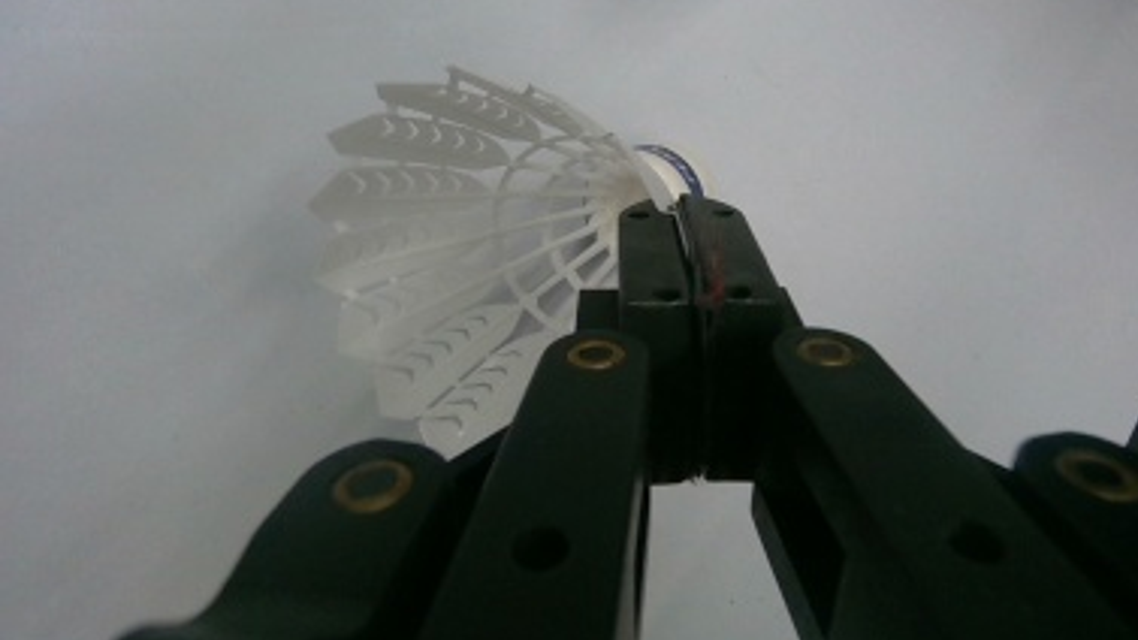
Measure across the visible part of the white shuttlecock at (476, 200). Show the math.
Physical span: about 6.5 cm
Edge pixels: (372, 363), (547, 92)
Span in pixels = sqrt((547 - 372)^2 + (363 - 92)^2) = 323 px
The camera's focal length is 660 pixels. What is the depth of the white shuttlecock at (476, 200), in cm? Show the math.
Distance = focal length * physical span / span in pixels = 660 * 6.5 / 323 = 13.3 cm
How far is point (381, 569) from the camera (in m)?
0.052
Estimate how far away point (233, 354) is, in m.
0.130
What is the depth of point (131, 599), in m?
0.120
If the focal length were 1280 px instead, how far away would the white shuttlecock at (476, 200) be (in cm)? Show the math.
Distance = focal length * physical span / span in pixels = 1280 * 6.5 / 323 = 25.8 cm
